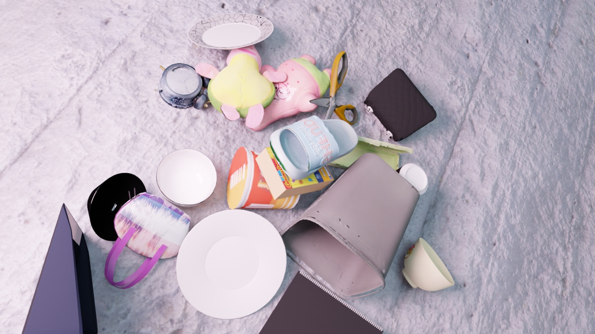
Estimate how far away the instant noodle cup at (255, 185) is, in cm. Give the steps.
Edge pixels: (226, 195), (299, 195)
Actual span ≈ 14.7 cm
Span in the image = 299 − 226 = 73 px
Focal length ≈ 430 px
Distance = focal length × actual span ÷ span in the image = 430 × 14.7 ÷ 73 = 86.6 cm
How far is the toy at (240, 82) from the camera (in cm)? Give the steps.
Edge pixels: (197, 64), (261, 121)
Actual span ≈ 18.2 cm
Span in the image = √((261 − 197)² + (121 − 64)²) = 86 px
Distance = focal length × actual span ÷ span in the image = 430 × 18.2 ÷ 86 = 91.0 cm
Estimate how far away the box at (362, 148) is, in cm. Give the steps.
Edge pixels: (329, 165), (412, 149)
Actual span ≈ 19.6 cm
Span in the image = √((412 − 329)² + (165 − 149)²) = 85 px
Distance = focal length × actual span ÷ span in the image = 430 × 19.6 ÷ 85 = 99.2 cm
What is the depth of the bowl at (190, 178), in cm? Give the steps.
Edge pixels: (156, 178), (216, 178)
Actual span ≈ 11.9 cm
Span in the image = 216 − 156 = 60 px
Distance = focal length × actual span ÷ span in the image = 430 × 11.9 ÷ 60 = 85.3 cm
